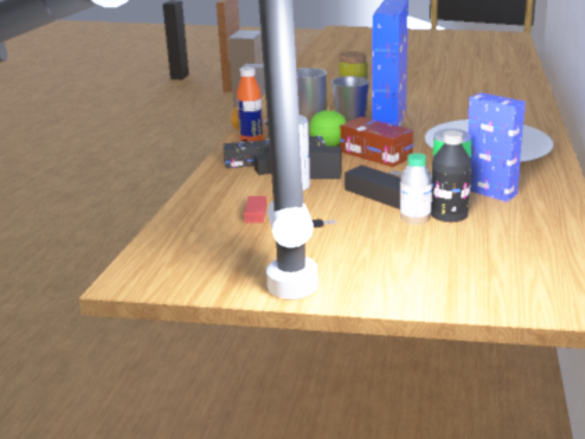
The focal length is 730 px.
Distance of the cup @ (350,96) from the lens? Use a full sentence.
The cup @ (350,96) is at a depth of 1.58 m.
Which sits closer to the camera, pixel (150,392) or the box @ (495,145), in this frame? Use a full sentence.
Of pixel (150,392) and the box @ (495,145), the camera is closer to the box @ (495,145).
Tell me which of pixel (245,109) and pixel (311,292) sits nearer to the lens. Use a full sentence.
In this photo, of pixel (245,109) and pixel (311,292), the one closer to the camera is pixel (311,292).
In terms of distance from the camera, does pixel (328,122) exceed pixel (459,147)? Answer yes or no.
yes
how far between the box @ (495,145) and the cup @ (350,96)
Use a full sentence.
distance from the box @ (495,145) to the cup @ (350,96) is roughly 0.43 m
